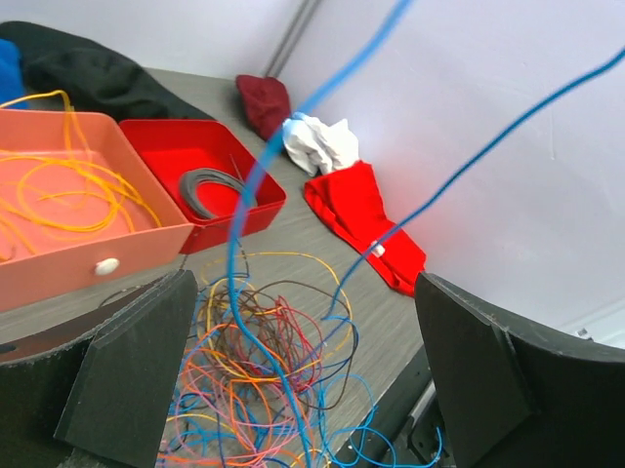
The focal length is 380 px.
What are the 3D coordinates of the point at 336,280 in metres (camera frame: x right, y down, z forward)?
(0.036, 0.069, 0.600)

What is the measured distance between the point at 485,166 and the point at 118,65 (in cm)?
63.5

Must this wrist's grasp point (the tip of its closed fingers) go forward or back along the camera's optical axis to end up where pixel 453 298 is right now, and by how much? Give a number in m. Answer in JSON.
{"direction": "back", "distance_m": 0.037}

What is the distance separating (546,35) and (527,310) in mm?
486

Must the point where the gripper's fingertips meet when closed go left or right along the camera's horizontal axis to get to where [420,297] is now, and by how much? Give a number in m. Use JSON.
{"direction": "right", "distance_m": 0.044}

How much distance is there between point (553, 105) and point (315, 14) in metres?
0.529

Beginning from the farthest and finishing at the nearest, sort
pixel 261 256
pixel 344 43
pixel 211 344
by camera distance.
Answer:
pixel 344 43, pixel 261 256, pixel 211 344

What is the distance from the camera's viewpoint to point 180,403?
0.344 meters

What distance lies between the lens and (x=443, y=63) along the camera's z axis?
2.371 feet

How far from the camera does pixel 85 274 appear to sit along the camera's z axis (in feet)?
1.167

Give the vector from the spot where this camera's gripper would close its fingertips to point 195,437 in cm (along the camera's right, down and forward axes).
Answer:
(-10.0, 15.8, 18.4)

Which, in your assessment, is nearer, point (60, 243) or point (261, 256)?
point (60, 243)

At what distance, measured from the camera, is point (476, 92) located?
2.303 feet

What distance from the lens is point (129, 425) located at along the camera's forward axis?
3.79 inches

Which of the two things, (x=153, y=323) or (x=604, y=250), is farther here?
(x=604, y=250)

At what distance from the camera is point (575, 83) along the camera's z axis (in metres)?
0.603

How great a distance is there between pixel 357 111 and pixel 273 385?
0.633 meters

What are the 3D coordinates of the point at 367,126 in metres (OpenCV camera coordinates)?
(0.118, -0.240, 0.835)

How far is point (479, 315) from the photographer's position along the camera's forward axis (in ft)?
0.321

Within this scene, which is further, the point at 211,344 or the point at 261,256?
the point at 261,256

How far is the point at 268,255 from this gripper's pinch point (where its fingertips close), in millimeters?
407

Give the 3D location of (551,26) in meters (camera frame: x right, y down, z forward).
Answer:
(0.388, -0.342, 0.619)

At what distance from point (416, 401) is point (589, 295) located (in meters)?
0.393

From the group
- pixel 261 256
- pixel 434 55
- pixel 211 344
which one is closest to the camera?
pixel 211 344

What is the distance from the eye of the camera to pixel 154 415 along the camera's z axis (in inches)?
4.40

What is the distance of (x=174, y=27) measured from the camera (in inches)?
27.40
